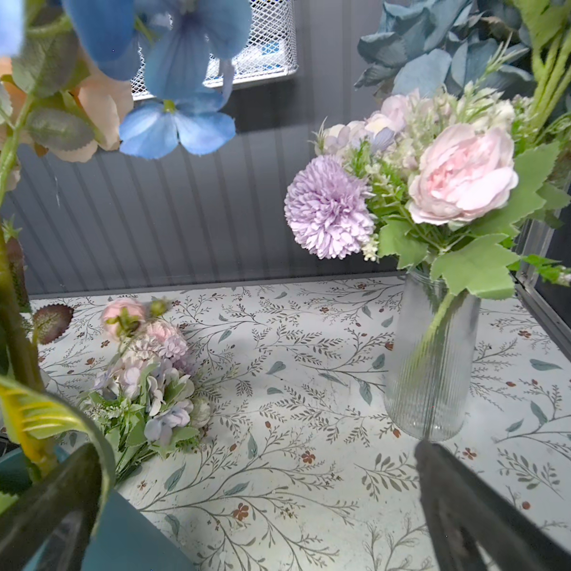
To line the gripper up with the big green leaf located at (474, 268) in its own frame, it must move 0.6 cm up.
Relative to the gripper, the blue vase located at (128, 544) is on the left.
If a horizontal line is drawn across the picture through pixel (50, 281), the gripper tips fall below it.
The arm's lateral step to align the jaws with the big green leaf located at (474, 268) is 13.0 cm right.
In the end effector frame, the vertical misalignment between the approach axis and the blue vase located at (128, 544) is 14.3 cm down.
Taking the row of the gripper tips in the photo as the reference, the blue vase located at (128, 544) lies below it.
